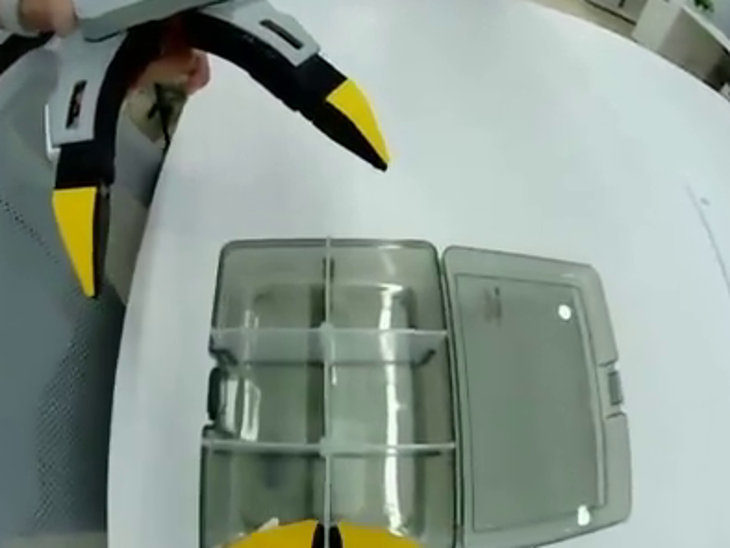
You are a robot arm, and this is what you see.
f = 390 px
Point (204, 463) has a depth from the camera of 147 mm.
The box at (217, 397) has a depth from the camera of 165 mm.
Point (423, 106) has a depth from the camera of 343 mm.
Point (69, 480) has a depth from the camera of 186 mm.
